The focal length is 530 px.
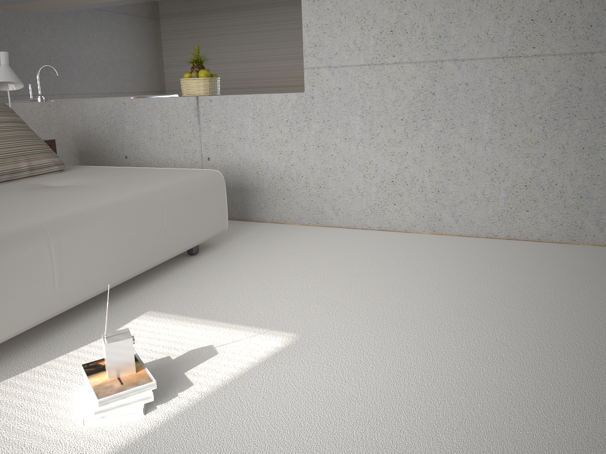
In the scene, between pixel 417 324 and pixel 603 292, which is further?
pixel 603 292

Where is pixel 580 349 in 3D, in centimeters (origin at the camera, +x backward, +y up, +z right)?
(-209, -47, 108)

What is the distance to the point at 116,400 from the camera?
174cm

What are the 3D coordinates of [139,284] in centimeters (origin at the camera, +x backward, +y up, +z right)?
(-295, -32, -91)

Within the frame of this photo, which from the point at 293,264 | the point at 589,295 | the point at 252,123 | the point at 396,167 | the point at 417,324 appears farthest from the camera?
the point at 252,123

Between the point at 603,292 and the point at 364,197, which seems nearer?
the point at 603,292

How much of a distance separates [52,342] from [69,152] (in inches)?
119

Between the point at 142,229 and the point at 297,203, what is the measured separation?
4.98 feet

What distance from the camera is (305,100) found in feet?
12.6

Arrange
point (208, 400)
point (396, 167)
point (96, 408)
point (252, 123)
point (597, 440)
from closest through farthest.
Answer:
point (597, 440), point (96, 408), point (208, 400), point (396, 167), point (252, 123)

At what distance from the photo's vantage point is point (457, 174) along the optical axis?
11.6 ft

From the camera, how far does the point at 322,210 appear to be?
400 centimetres

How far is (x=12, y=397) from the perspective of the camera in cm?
191

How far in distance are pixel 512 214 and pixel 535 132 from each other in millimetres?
553

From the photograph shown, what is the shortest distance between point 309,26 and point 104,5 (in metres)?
2.74

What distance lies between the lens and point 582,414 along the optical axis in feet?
5.56

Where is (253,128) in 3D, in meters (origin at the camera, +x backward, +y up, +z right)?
(-4.05, 0.77, -0.38)

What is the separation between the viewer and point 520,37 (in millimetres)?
3180

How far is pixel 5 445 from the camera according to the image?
5.44 ft

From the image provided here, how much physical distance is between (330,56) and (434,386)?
8.32ft

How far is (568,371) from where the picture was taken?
1.93m

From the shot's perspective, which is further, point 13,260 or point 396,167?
point 396,167

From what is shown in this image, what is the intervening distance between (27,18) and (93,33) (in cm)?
111
